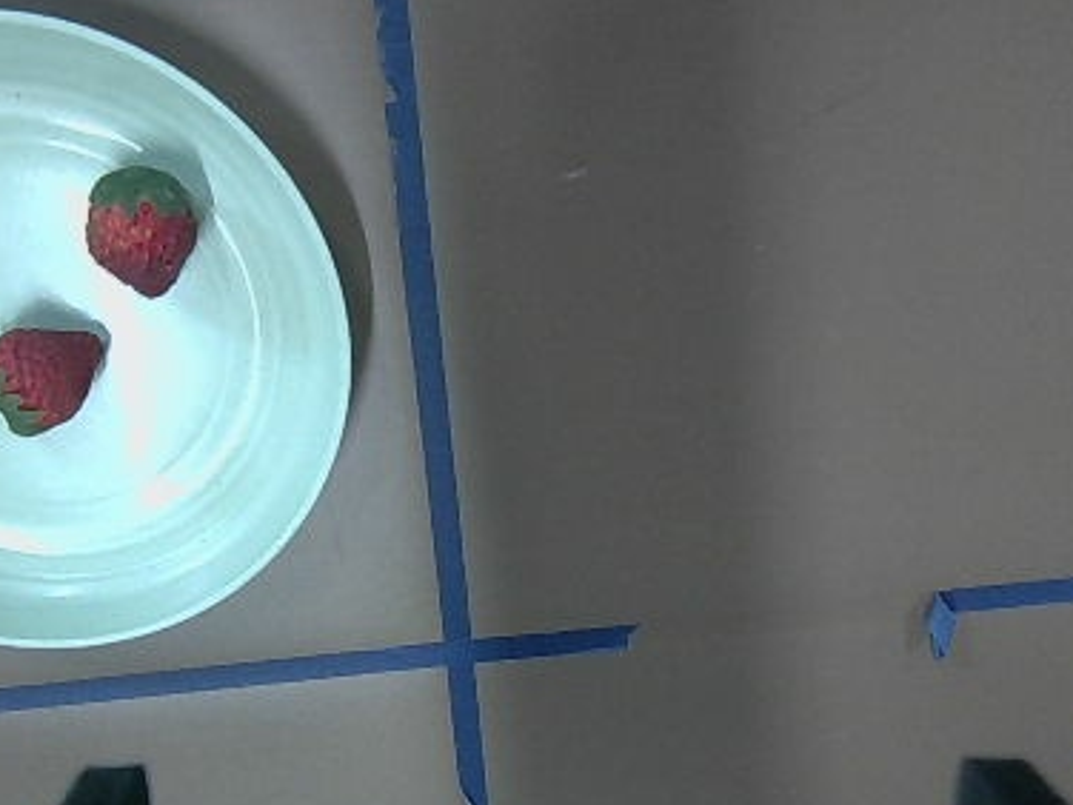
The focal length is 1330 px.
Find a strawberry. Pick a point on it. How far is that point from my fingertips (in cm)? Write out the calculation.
Where the fingertips would meet: pixel (549, 792), depth ≈ 15.9 cm
Strawberry: pixel (141, 218), depth ≈ 37.5 cm
Ahead = object depth - fingertip depth = 37.5 - 15.9 = 21.6 cm
Right of the fingertips ≈ -9.9 cm
Down from the fingertips ≈ -10.9 cm
Total distance = sqrt(ahead^2 + right^2 + down^2) = sqrt(21.6^2 + (-9.9)^2 + (-10.9)^2) = 26.1 cm
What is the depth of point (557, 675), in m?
0.48
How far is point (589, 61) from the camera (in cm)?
39.2
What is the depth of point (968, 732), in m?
0.49
